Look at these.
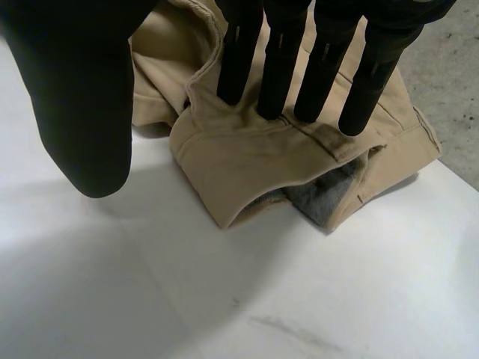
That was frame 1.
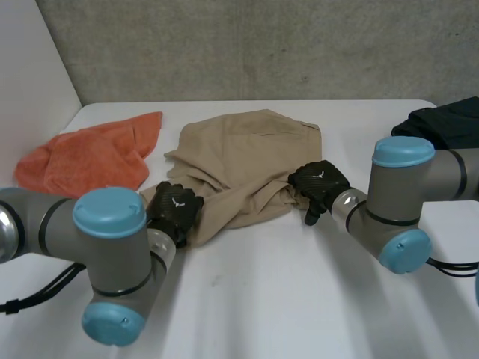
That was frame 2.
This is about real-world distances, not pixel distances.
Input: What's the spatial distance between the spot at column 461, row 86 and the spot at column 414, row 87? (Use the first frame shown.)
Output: About 2.6 inches.
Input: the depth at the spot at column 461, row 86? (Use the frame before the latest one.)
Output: About 18.4 inches.
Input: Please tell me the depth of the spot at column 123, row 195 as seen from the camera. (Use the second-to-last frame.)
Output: About 8.3 inches.
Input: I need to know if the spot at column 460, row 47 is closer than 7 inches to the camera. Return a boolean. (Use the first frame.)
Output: False
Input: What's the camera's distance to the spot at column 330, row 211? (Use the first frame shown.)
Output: About 10.2 inches.
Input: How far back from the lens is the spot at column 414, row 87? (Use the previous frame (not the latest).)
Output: About 20.0 inches.
